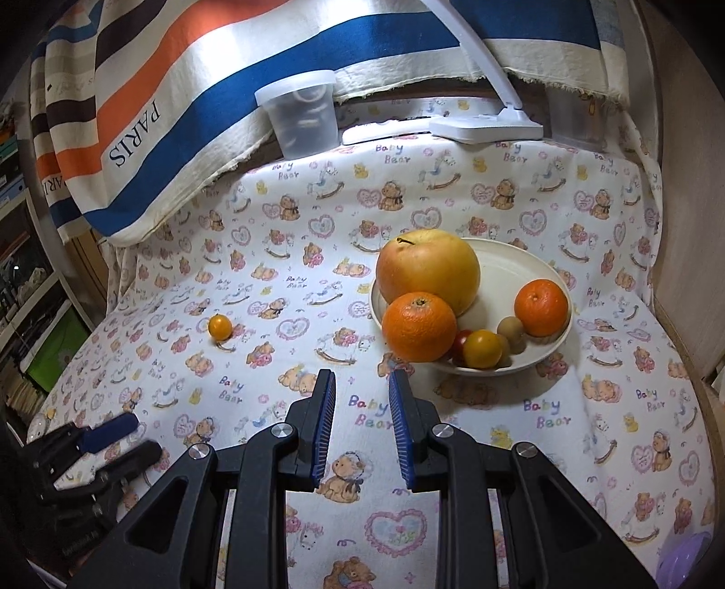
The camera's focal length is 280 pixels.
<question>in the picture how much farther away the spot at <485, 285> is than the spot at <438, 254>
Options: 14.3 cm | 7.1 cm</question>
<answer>7.1 cm</answer>
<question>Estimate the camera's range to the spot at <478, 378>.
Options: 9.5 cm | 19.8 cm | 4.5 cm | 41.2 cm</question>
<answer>19.8 cm</answer>
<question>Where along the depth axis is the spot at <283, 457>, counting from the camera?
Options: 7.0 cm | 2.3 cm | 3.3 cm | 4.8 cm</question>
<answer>7.0 cm</answer>
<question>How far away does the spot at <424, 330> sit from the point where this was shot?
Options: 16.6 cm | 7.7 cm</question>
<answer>16.6 cm</answer>
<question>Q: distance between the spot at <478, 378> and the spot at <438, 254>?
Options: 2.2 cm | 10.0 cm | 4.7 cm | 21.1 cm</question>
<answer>10.0 cm</answer>
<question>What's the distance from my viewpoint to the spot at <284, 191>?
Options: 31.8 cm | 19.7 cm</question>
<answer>31.8 cm</answer>
